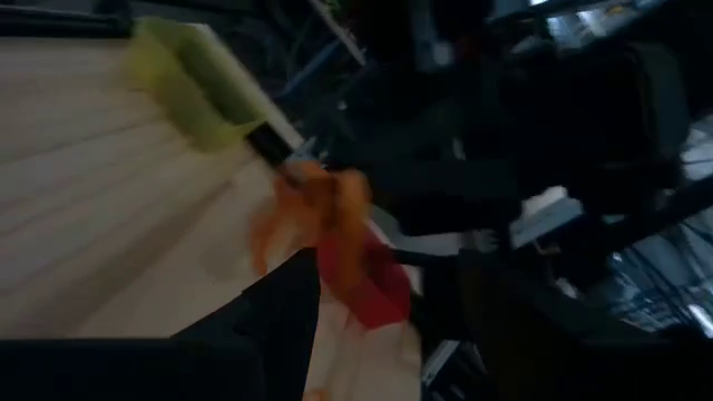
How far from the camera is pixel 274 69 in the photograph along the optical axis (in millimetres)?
2935

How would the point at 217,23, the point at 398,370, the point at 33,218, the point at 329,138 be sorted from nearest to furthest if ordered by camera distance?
1. the point at 33,218
2. the point at 398,370
3. the point at 329,138
4. the point at 217,23

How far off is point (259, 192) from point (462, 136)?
1.494 ft

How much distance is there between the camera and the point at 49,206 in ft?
1.024

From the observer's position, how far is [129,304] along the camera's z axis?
32.0cm

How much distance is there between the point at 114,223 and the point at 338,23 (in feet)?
8.127

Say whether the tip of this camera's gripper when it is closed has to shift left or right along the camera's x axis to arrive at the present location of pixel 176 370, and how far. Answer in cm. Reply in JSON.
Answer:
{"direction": "left", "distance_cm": 2.9}

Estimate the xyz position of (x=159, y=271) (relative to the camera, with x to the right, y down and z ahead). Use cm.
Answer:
(-20.0, 6.7, 36.0)

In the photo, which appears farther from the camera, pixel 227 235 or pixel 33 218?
pixel 227 235

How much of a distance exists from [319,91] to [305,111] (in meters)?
0.193

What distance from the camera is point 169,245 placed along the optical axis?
38.6 centimetres

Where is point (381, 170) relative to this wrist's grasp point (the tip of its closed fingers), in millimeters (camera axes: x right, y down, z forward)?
(-2, -31, 24)

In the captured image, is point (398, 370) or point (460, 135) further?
point (398, 370)

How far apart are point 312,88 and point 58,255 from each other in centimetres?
277.3

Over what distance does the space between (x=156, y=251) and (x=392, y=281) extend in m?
0.399

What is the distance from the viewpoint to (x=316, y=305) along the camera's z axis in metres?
0.103

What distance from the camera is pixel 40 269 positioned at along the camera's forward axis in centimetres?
28.2

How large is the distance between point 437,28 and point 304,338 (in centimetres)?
14.8

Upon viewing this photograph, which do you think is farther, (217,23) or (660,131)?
(217,23)

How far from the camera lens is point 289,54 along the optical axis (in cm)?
286.4

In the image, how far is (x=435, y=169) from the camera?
0.142 metres

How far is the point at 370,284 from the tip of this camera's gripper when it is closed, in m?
0.459

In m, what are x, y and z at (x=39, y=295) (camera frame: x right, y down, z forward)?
(-0.243, 0.070, 0.272)

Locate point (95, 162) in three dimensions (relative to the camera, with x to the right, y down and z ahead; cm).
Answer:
(-27.3, -4.4, 37.0)

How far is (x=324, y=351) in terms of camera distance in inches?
19.06

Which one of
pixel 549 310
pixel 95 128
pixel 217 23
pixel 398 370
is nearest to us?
pixel 549 310

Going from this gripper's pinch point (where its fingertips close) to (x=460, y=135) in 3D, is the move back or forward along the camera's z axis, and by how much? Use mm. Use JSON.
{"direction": "forward", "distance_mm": 48}
